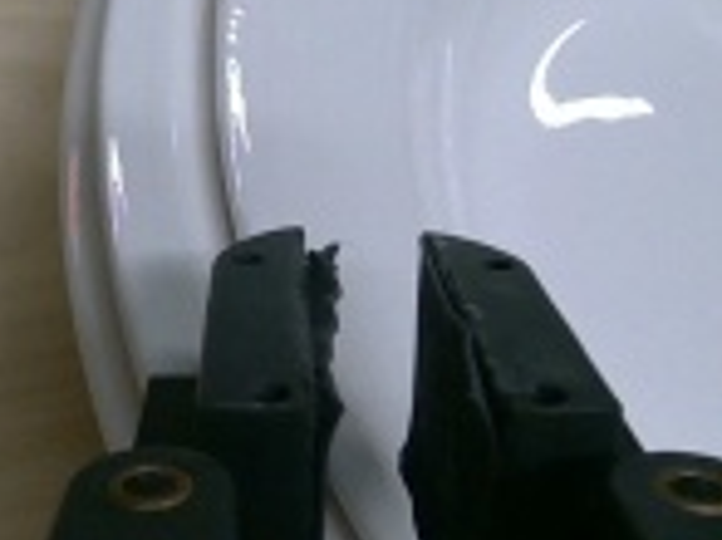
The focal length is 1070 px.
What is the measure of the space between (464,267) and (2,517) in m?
0.075

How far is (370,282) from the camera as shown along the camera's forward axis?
12.1 centimetres

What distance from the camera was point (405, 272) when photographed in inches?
4.93

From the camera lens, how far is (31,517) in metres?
0.138

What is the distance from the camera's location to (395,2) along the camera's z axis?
0.491ft

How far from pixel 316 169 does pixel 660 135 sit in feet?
0.315

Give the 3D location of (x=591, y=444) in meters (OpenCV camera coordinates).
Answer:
(0.016, 0.012, 0.077)

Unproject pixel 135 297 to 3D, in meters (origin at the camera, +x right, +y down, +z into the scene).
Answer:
(-0.023, 0.003, 0.105)

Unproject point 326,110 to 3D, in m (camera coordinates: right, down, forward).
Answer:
(-0.004, -0.019, 0.130)

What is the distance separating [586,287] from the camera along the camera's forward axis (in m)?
0.185

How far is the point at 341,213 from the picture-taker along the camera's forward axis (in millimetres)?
124

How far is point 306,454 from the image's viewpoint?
77 mm

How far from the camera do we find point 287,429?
7.7cm

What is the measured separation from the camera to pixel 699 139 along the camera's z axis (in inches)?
7.95

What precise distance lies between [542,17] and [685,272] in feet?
0.170

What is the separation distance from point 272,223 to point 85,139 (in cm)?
2.2
